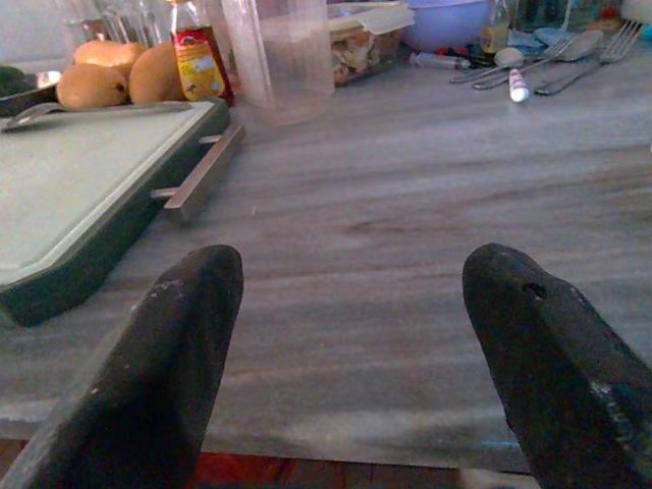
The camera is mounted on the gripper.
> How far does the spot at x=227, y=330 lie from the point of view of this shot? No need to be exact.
95 millimeters.
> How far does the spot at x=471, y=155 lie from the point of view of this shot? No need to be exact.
285 millimeters.
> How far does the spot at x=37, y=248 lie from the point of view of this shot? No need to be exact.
208 millimeters.
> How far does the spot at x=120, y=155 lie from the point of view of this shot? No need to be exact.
307 millimeters.
